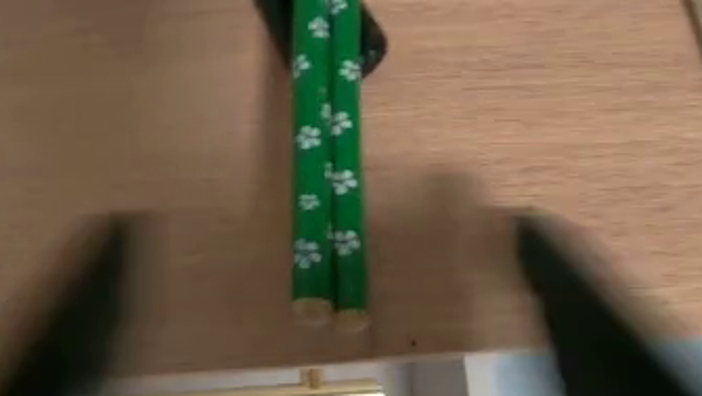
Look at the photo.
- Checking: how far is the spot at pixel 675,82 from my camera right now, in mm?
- approx. 164mm
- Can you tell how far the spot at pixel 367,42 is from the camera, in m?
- approx. 0.150m
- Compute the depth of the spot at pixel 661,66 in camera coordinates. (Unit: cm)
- approx. 16.4cm
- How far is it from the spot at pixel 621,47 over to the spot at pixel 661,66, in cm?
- approx. 1.0cm
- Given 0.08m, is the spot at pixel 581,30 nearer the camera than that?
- no
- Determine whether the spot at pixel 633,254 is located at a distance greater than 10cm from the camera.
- yes
